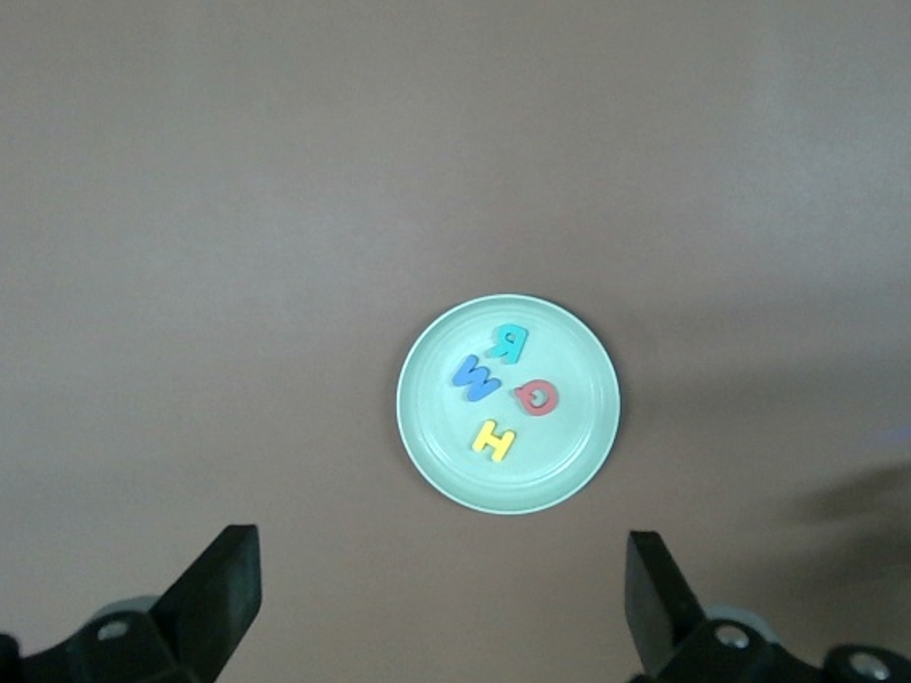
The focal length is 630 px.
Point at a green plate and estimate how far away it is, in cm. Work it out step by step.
Position in the image: (563, 441)
Opposite edges: (397, 404), (619, 404)
Apparent size = 619 - 397 = 222 px
True size: about 20.0 cm
Depth = focal length * true size / apparent size = 630 * 20.0 / 222 = 56.8 cm
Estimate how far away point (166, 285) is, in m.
0.591
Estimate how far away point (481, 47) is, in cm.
56.3
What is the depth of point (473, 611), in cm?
60.5
